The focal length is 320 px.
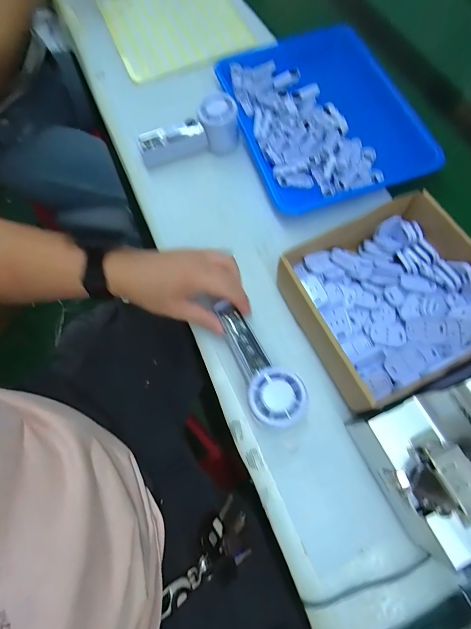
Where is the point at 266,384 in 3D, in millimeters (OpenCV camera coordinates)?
(31, 70, 322)

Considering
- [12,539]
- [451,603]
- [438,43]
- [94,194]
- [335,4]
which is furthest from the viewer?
[438,43]

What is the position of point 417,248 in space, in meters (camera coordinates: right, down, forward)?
(0.224, -0.082, 0.395)

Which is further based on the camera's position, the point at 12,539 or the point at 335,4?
the point at 335,4

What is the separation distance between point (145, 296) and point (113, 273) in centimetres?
4.1

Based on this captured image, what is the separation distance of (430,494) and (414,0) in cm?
185.9

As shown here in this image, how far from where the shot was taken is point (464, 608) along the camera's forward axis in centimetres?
30.3

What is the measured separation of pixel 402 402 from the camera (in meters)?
0.30

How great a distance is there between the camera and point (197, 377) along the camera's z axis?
0.52 meters

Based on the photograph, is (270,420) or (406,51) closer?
(270,420)

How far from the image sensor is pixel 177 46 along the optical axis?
2.254 ft

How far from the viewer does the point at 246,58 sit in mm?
549

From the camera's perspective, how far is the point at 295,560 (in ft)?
1.04

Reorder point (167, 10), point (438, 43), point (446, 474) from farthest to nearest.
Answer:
point (438, 43)
point (167, 10)
point (446, 474)

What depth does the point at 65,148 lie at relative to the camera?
81.7cm

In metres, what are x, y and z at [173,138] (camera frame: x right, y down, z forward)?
(-0.090, -0.254, 0.465)

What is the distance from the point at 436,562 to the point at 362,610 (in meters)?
0.08

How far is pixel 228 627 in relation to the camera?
14.98 inches

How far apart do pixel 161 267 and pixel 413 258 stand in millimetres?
302

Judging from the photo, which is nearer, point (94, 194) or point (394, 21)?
point (94, 194)

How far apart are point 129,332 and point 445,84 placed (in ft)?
6.77

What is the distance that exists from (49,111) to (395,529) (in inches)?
42.32

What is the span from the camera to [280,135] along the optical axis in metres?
0.50
